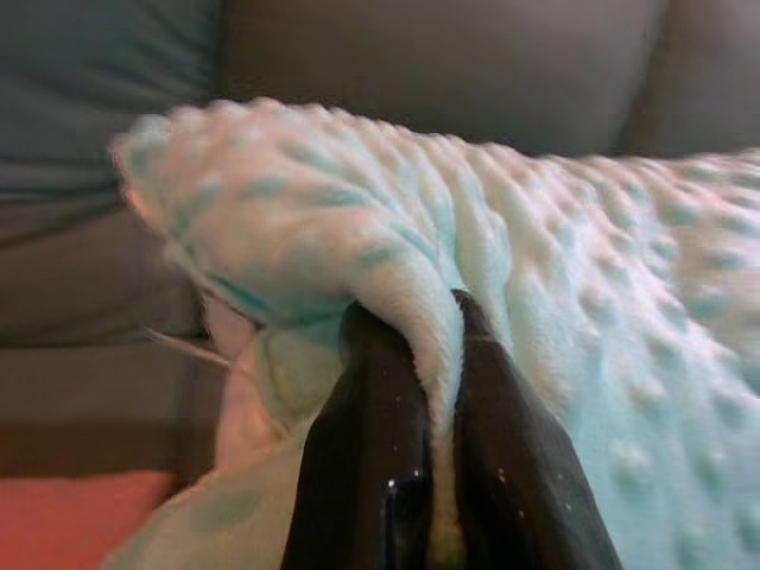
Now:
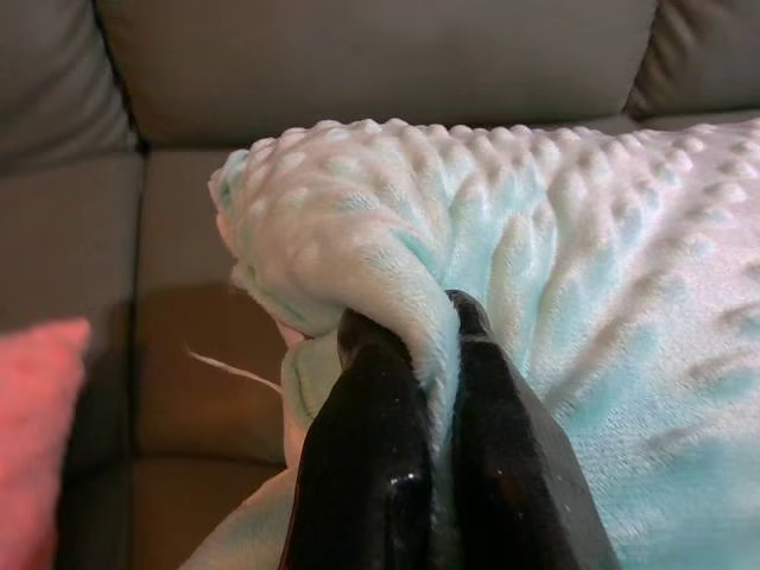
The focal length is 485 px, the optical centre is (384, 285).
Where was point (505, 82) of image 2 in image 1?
hidden
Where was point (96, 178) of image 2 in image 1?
[152, 352]
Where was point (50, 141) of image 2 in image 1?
[128, 321]
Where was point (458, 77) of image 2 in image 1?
hidden
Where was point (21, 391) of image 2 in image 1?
[122, 512]
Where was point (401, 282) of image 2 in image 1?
moved
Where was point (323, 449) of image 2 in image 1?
on the gripper
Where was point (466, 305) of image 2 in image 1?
on the gripper
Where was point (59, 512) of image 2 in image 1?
out of view
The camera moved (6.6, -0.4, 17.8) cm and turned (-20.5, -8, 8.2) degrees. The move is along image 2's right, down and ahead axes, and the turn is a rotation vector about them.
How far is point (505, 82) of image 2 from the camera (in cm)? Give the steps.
Match in image 1: hidden, so can't triangulate
Depth ≈ 48.5 cm
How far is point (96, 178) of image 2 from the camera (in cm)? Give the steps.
Match in image 1: (152, 352)
Lens distortion: small
With the camera's turn undone = (152, 352) rotated by (20.5, 8, -8.2) degrees = (229, 204)
Parallax in x = 229 - 96 = 133 px
Pixels from centre = 229 - 384 = -155 px
Depth = (focal length × move right - pixels from centre × move ahead) / parallax = (485 × 6.6 - (-155) × 17.8) / 133 = (3201 - (-2759)) / 133 = 5960 / 133 = 44.8 cm
